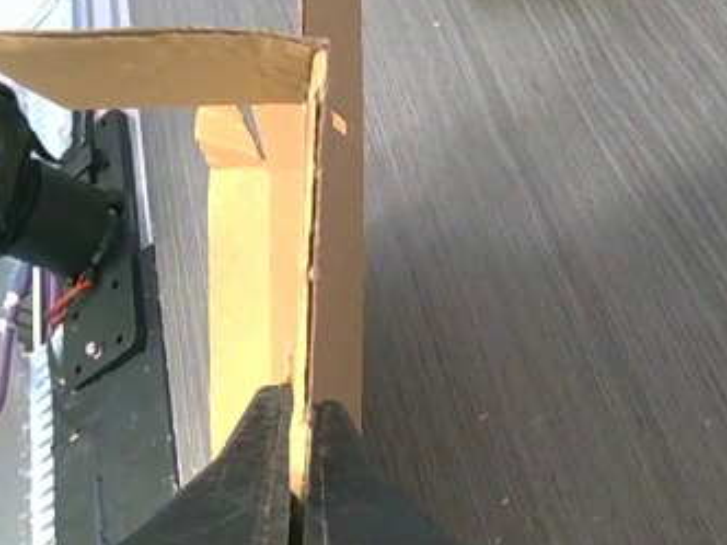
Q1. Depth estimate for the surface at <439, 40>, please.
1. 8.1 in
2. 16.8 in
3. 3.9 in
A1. 2

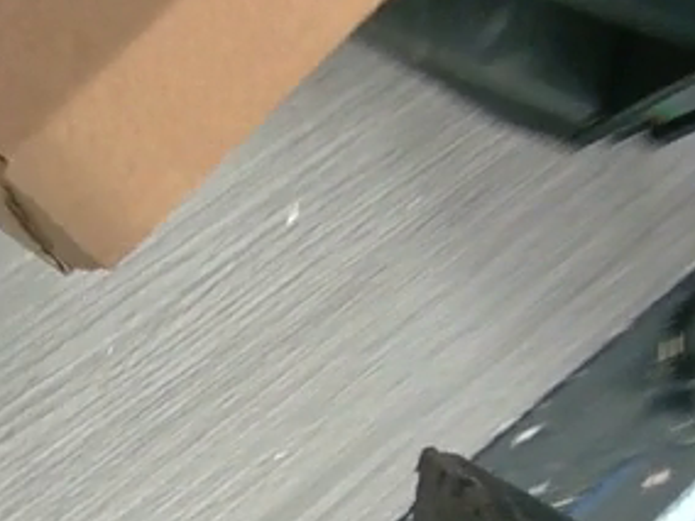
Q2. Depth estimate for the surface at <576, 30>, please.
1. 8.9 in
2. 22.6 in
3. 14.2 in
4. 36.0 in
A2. 1

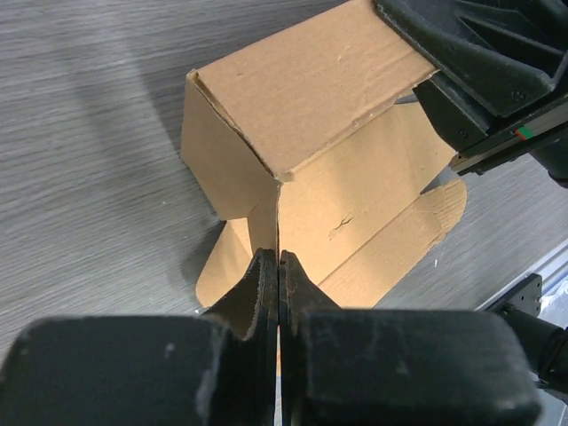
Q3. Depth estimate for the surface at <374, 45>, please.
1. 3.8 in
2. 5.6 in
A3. 2

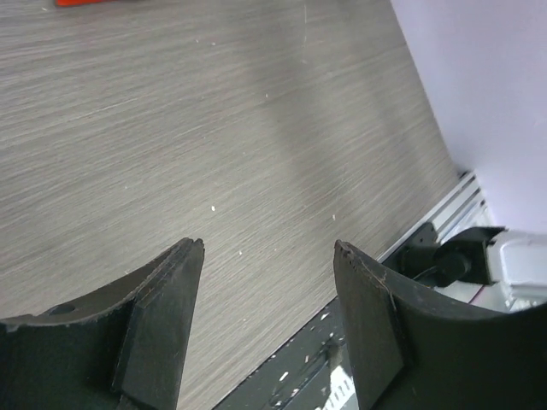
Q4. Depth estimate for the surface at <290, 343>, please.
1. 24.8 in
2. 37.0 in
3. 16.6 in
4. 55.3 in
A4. 3

